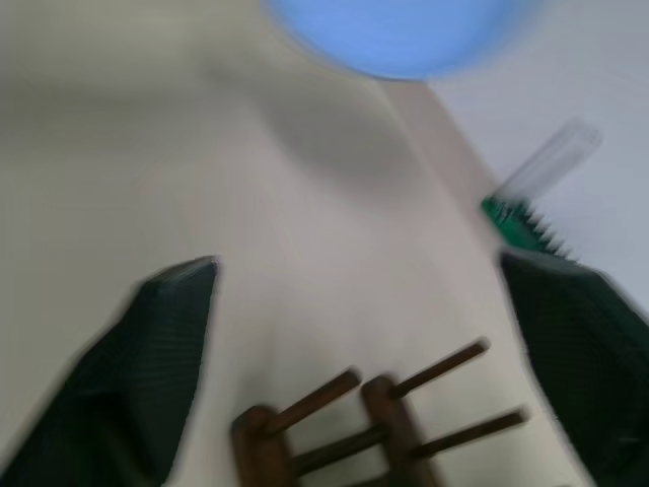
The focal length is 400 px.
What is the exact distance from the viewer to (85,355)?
0.062m

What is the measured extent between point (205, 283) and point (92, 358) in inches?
1.37

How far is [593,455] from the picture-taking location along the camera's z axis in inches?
2.62

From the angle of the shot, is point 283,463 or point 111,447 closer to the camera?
point 111,447

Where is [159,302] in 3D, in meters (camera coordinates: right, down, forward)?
(-0.028, 0.010, 0.070)

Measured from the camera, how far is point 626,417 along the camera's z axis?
0.199ft

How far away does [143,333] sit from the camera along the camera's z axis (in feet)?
0.211

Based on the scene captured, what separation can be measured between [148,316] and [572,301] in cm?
7.4

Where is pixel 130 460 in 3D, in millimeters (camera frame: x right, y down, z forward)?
(-30, 35, 63)

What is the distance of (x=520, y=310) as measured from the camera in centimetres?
9.0

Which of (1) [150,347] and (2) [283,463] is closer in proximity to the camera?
(1) [150,347]

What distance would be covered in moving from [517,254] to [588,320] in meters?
0.033

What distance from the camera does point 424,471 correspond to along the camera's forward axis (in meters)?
0.234

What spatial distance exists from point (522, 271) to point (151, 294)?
0.256 ft

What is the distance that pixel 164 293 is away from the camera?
0.072 metres

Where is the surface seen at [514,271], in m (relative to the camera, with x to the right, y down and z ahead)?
(0.046, 0.007, 0.094)

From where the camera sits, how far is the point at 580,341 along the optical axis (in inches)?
2.69

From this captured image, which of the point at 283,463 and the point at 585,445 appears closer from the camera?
the point at 585,445

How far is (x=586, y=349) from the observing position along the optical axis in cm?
6.7
